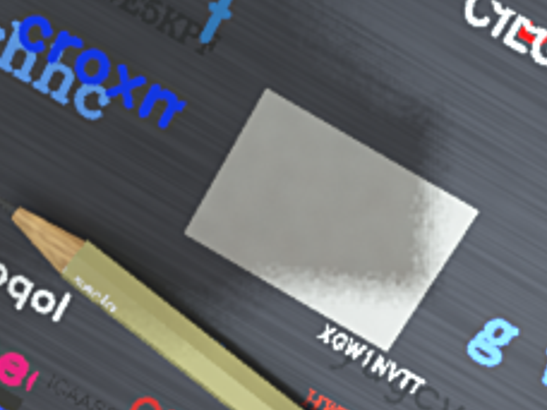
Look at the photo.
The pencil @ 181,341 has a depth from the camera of 9.0 inches.
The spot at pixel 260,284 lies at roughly 9.2 inches from the camera.
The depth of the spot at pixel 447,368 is 9.2 inches.
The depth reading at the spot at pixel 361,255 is 9.1 inches.
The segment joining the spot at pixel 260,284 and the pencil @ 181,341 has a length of 0.8 inches.
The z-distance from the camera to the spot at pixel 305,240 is 9.1 inches.
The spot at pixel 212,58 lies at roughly 8.9 inches from the camera.
